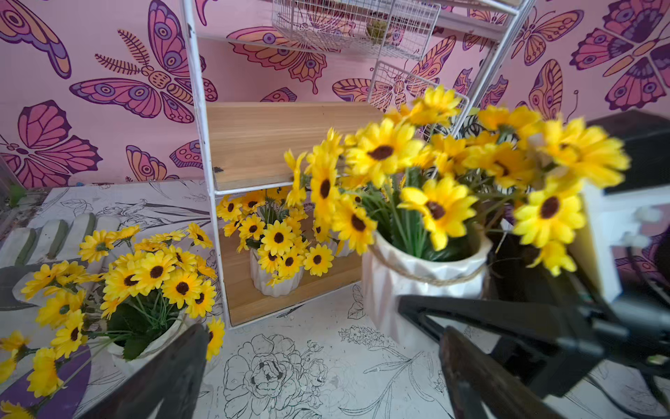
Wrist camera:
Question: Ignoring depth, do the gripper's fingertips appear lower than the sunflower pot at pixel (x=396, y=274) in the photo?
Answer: Yes.

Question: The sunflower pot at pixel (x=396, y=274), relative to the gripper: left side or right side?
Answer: Right, as far as I can tell.

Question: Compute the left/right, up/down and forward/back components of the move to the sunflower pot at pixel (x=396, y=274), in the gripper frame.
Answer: Go 4.8 cm to the right, 2.1 cm down and 5.8 cm forward.

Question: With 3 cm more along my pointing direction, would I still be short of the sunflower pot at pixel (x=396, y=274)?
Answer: yes

